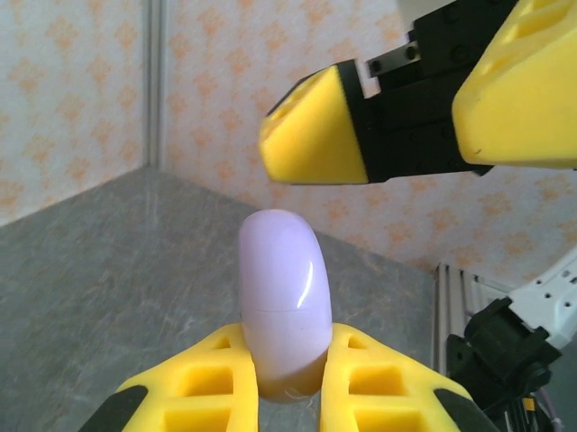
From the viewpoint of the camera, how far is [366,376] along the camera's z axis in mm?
70

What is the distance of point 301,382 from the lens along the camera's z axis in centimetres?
7.4

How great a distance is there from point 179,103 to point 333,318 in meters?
0.592

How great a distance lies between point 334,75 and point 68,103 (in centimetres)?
66.0

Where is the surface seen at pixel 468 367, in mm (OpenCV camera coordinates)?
(240, 197, 458)

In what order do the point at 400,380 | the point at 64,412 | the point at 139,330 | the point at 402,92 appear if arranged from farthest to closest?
the point at 139,330
the point at 64,412
the point at 402,92
the point at 400,380

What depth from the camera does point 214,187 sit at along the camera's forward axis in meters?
0.883

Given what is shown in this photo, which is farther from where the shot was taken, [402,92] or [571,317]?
[571,317]

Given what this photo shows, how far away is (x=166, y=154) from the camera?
89.4cm

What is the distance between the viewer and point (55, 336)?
0.430 m

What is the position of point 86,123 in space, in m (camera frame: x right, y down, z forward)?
(-0.392, -0.184, 0.696)

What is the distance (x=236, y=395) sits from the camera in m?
0.061

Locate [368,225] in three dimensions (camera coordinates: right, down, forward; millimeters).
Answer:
(183, 19, 772)

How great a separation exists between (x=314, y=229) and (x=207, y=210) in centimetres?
23.9

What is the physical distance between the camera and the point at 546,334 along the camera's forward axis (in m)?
0.368

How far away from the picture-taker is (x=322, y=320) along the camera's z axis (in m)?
0.073

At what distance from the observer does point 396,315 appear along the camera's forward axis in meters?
0.584

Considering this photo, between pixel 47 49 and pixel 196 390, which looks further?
pixel 47 49

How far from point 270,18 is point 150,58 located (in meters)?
0.285

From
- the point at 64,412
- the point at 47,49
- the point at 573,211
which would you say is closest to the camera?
the point at 64,412

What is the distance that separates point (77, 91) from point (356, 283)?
2.046ft

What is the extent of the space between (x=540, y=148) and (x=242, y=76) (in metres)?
0.734

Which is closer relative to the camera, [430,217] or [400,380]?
[400,380]
